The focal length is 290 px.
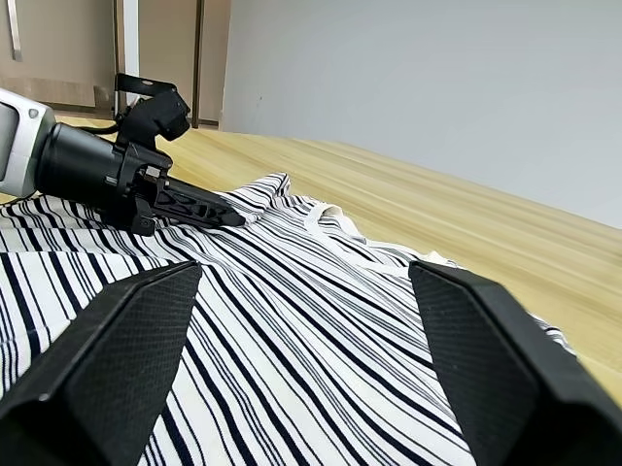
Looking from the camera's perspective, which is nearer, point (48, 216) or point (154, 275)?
point (154, 275)

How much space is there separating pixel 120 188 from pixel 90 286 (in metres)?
0.076

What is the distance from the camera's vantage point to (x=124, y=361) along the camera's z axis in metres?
0.062

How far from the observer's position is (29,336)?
14.0 centimetres

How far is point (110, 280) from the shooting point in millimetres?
187

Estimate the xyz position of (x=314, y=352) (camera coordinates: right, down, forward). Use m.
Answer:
(0.003, 0.058, 0.168)

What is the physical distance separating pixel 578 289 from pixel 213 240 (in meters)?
0.374

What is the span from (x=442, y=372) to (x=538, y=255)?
1.291 ft

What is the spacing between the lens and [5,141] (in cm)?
17.2

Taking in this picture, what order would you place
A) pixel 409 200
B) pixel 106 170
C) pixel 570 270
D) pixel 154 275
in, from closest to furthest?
pixel 154 275 → pixel 106 170 → pixel 570 270 → pixel 409 200

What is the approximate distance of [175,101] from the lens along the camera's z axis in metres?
0.224

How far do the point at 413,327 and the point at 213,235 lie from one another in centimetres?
18.0

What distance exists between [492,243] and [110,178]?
0.423m

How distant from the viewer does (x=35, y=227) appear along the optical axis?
222 mm

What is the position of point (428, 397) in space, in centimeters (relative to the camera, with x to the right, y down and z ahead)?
(6.1, 7.6, 15.3)

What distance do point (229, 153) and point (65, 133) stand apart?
409 millimetres

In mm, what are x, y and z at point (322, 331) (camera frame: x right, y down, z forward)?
(8, 50, 183)

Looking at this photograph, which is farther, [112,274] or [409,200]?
[409,200]

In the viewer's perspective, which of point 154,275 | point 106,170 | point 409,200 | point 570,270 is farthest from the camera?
point 409,200

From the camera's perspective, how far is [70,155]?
7.80 inches

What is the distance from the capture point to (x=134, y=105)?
21.6cm

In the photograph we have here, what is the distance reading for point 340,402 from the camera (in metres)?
0.146

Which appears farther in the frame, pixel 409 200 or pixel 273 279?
pixel 409 200
